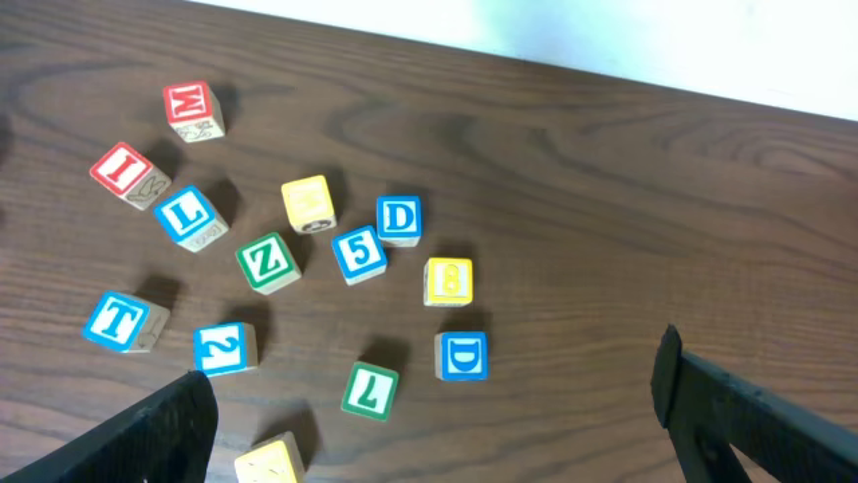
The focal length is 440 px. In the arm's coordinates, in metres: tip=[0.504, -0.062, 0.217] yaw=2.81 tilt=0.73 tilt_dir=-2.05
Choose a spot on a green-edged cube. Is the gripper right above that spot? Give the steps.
Green-edged cube: pixel (368, 400)
Where the gripper would land: (386, 380)
Offset right in the picture ~ -0.012 m
Offset up in the picture ~ -0.012 m
Picture right, in the arm's axes = (cos(yaw), sin(yaw)) = (cos(2.81), sin(2.81)) = (-0.946, 0.326)
Picture up, in the arm's axes = (-sin(yaw), cos(yaw)) = (-0.326, -0.946)
Move = offset right * picture right + offset up * picture up = -0.012 * (-0.946, 0.326) + (-0.012) * (-0.326, -0.946) = (0.015, 0.007) m
Target = tip + move = (0.504, -0.062) + (0.015, 0.007) = (0.519, -0.055) m
Distance to move = sqrt(0.015**2 + 0.007**2) = 0.017 m
Lined up (within 0.02 m)? 0.017 < 0.02, so yes
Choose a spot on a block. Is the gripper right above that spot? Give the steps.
Block: pixel (126, 173)
Where the gripper would land: (386, 380)
Offset right in the picture ~ -0.179 m
Offset up in the picture ~ 0.130 m
Picture right, in the arm's axes = (cos(yaw), sin(yaw)) = (cos(2.81), sin(2.81)) = (-0.946, 0.326)
Picture up, in the arm's axes = (-sin(yaw), cos(yaw)) = (-0.326, -0.946)
Move = offset right * picture right + offset up * picture up = -0.179 * (-0.946, 0.326) + 0.130 * (-0.326, -0.946) = (0.127, -0.181) m
Target = tip + move = (0.504, -0.062) + (0.127, -0.181) = (0.631, -0.243) m
Distance to move = sqrt(0.127**2 + (-0.181)**2) = 0.221 m
Lined up (within 0.02 m)? 0.221 >= 0.02, so no
